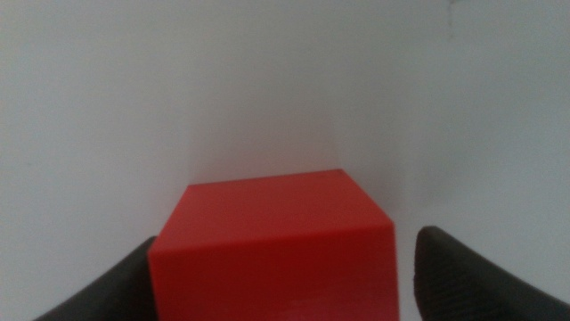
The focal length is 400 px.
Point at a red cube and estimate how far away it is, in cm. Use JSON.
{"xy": [272, 251], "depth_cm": 9.4}
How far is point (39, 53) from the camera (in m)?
0.129
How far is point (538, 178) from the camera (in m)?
0.141
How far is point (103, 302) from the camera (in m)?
0.082
